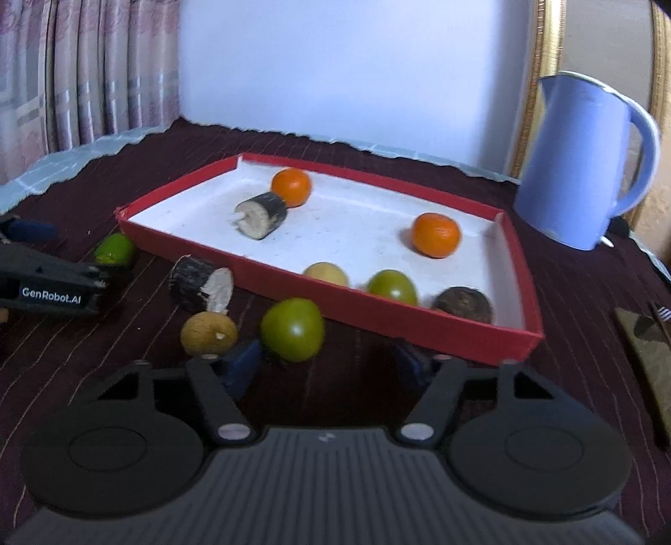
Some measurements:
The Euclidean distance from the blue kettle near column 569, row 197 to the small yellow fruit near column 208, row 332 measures 42.9 centimetres.
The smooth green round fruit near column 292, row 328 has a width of 3.3 centimetres.
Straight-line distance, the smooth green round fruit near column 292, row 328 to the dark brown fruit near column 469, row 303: 10.8 centimetres.
